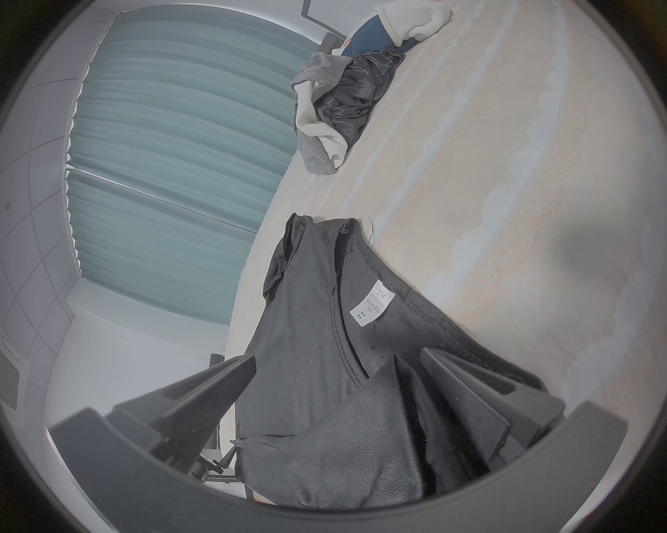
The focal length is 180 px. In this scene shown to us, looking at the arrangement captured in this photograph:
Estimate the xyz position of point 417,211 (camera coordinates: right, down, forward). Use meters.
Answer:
(0.060, -0.040, 0.118)

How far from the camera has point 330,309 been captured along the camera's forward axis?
0.17 m

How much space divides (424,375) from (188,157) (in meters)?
1.86

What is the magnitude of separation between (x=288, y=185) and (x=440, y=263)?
0.74 meters

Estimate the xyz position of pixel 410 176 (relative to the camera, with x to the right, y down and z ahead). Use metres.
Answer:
(0.064, -0.075, 0.132)

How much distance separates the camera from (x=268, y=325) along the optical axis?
31.7 centimetres

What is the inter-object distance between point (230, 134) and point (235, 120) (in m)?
0.12

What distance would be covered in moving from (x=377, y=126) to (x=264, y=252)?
546 mm

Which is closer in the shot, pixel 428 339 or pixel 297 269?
pixel 428 339

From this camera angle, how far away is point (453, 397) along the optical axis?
0.06 meters

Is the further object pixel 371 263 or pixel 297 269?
pixel 297 269

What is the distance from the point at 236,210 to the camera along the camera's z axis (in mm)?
1482

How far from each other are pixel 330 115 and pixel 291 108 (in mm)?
1400

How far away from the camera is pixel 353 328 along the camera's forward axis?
5.39 inches

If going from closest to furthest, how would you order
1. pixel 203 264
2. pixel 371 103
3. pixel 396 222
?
pixel 396 222 → pixel 371 103 → pixel 203 264

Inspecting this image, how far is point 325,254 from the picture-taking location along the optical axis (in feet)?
0.64

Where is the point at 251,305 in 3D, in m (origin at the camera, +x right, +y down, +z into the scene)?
(-0.272, 0.130, 0.561)

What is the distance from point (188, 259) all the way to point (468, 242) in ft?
7.25

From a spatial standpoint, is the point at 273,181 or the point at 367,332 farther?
the point at 273,181

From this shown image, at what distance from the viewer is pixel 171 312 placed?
189.9 centimetres

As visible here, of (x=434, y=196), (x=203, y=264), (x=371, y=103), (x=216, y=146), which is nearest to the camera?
(x=434, y=196)

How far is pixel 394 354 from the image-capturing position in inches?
3.85

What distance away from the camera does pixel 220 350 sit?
6.759 feet
